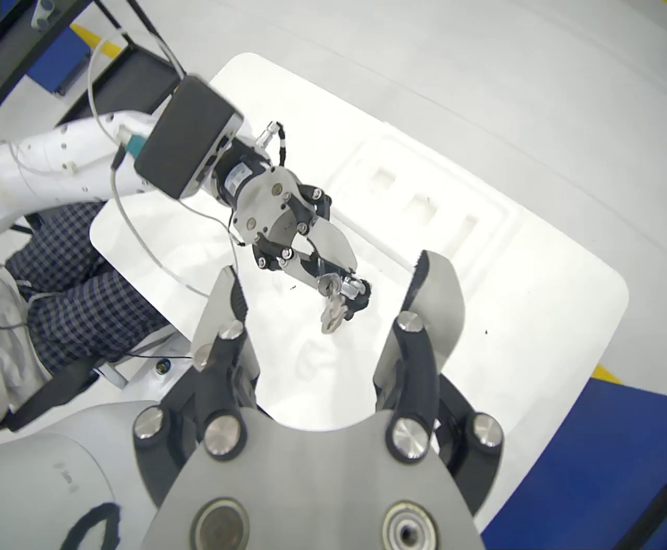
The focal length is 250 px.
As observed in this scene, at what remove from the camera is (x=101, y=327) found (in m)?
0.552

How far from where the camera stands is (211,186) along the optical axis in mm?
251

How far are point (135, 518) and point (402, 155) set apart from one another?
67.0cm

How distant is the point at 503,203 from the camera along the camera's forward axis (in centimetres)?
43.9

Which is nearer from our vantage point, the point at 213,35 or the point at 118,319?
the point at 118,319

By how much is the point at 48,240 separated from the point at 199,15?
166.5cm

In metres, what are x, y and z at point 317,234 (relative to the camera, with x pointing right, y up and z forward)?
(-0.006, 0.024, 0.195)

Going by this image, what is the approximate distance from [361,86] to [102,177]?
1329 mm

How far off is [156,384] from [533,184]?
5.404 feet

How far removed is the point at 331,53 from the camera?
126.4 cm

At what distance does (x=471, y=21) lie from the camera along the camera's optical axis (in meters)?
1.213

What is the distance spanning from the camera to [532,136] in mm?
1094

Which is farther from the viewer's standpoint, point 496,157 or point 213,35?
point 213,35

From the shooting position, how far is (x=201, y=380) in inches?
2.73

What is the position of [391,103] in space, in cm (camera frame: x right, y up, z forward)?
(32.8, 79.7, 118.9)

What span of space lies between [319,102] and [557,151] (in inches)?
49.06

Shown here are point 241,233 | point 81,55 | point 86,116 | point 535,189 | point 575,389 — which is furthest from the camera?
point 81,55

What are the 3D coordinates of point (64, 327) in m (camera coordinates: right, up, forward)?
(-0.584, -0.140, 0.527)

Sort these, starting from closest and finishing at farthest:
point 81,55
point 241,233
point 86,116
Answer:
point 241,233
point 86,116
point 81,55

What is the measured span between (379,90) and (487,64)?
582 millimetres

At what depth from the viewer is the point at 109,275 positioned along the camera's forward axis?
580 millimetres

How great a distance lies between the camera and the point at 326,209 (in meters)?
0.219

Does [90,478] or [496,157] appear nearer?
[90,478]
